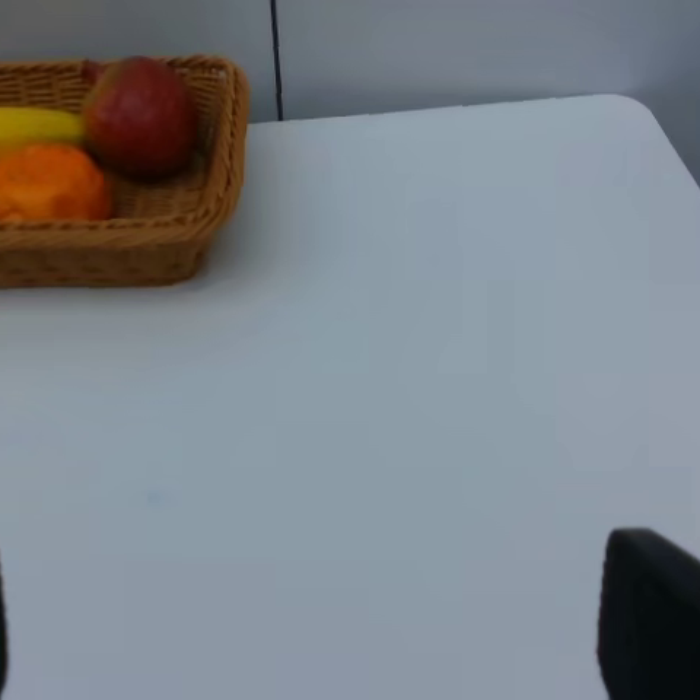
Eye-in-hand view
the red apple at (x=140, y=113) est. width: 8 centimetres.
